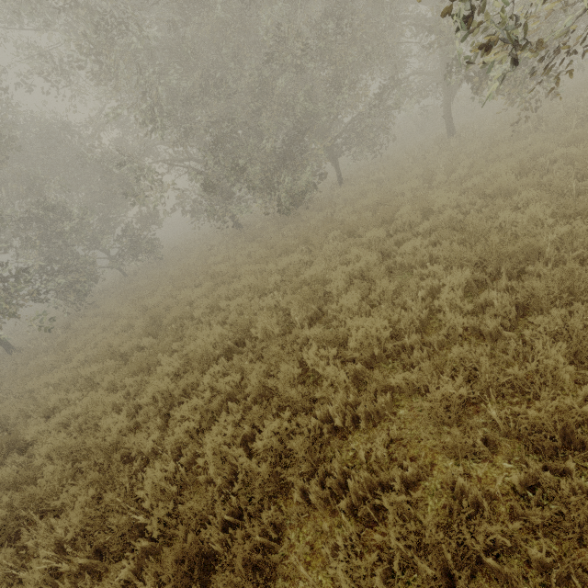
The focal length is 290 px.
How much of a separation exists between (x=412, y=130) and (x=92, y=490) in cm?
2699

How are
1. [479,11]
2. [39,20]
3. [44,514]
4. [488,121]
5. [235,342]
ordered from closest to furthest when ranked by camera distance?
[479,11], [44,514], [235,342], [39,20], [488,121]

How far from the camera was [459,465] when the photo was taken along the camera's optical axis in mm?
3010

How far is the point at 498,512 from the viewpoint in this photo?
8.46 feet

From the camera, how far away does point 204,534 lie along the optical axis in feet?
10.6

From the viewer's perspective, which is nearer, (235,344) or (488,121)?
(235,344)

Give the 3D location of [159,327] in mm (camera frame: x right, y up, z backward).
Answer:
(-4768, -1188, -10414)

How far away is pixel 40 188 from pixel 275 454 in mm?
17700

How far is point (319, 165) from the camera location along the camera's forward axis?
14.9 m

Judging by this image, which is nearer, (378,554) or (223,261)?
(378,554)

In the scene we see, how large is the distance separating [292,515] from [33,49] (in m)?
18.6

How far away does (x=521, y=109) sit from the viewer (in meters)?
8.73

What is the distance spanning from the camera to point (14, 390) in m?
10.4

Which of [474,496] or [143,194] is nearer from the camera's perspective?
[474,496]

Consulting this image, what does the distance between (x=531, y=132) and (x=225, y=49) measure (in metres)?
12.2

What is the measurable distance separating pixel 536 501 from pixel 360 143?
1879 centimetres

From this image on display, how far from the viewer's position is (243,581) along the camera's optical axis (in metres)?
2.50

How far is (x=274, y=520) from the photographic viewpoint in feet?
10.1

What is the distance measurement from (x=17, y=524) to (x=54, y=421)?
8.14 feet

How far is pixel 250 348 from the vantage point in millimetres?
6230

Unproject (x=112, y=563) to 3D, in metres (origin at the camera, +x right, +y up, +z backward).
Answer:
(-2.28, -3.38, -3.69)

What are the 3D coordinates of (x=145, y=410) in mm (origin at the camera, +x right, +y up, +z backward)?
(-2736, -2143, -5422)

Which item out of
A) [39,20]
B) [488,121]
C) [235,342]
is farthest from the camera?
[488,121]
